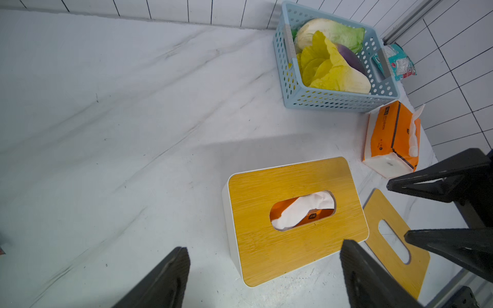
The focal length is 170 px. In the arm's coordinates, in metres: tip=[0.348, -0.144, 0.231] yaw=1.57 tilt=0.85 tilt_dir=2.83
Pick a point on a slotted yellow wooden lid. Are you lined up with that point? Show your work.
Slotted yellow wooden lid: at (274, 251)
Going straight down, the gripper lands at: (212, 229)
Offset right in the image ≈ 0.069 m
Offset up in the image ≈ -0.021 m
Image right, in the arm's axes = (cos(yaw), sin(yaw)) = (cos(1.57), sin(1.57)) = (0.001, 1.000)
Image up, in the arm's axes = (-sin(yaw), cos(yaw)) = (-1.000, 0.001)
Move = offset right × image right + offset up × image up = 0.069 × (0.001, 1.000) + (-0.021) × (-1.000, 0.001) = (0.021, 0.069) m
Target = tip + move = (0.348, -0.144) + (0.021, 0.069) = (0.369, -0.075) m
Length of the move = √(0.021² + 0.069²) = 0.072 m
Lined up (within 0.02 m)? 0.072 ≥ 0.02, so no
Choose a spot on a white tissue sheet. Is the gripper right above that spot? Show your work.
White tissue sheet: at (319, 200)
Going straight down, the gripper lands at: (212, 229)
Offset right in the image ≈ 0.145 m
Offset up in the image ≈ 0.041 m
Image right, in the arm's axes = (cos(yaw), sin(yaw)) = (cos(1.57), sin(1.57)) = (0.001, 1.000)
Image up, in the arm's axes = (-sin(yaw), cos(yaw)) = (-1.000, 0.001)
Move = offset right × image right + offset up × image up = 0.145 × (0.001, 1.000) + 0.041 × (-1.000, 0.001) = (-0.041, 0.145) m
Target = tip + move = (0.348, -0.144) + (-0.041, 0.145) = (0.307, 0.001) m
Length of the move = √((-0.041)² + 0.145²) = 0.151 m
Lined up (within 0.02 m)? 0.151 ≥ 0.02, so no
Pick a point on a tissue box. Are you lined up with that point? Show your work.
Tissue box: at (387, 157)
Going straight down, the gripper lands at: (212, 229)
Offset right in the image ≈ 0.364 m
Offset up in the image ≈ 0.136 m
Image right, in the arm's axes = (cos(yaw), sin(yaw)) = (cos(1.57), sin(1.57)) = (0.001, 1.000)
Image up, in the arm's axes = (-sin(yaw), cos(yaw)) = (-1.000, 0.001)
Move = offset right × image right + offset up × image up = 0.364 × (0.001, 1.000) + 0.136 × (-1.000, 0.001) = (-0.136, 0.364) m
Target = tip + move = (0.348, -0.144) + (-0.136, 0.364) = (0.212, 0.220) m
Length of the move = √((-0.136)² + 0.364²) = 0.389 m
Lined up (within 0.02 m)? 0.389 ≥ 0.02, so no
